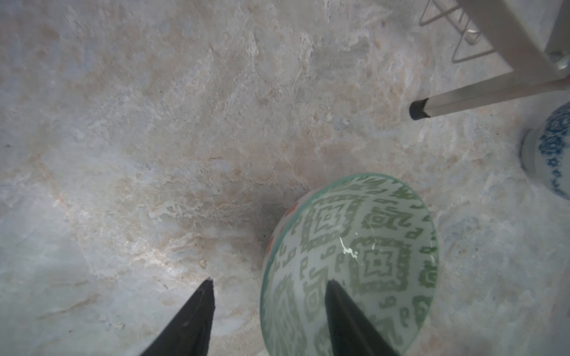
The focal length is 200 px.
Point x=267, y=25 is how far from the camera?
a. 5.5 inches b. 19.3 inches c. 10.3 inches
a
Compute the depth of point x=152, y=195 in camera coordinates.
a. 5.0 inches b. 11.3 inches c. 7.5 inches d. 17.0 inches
a
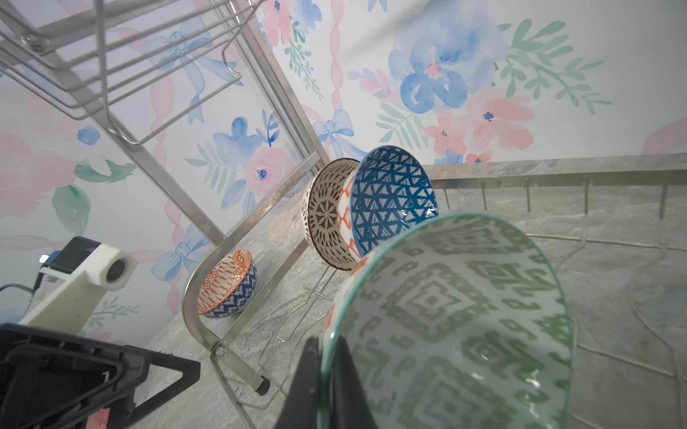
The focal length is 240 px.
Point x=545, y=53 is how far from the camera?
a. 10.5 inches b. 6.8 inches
a
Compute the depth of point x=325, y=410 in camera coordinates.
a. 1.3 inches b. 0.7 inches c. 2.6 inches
c
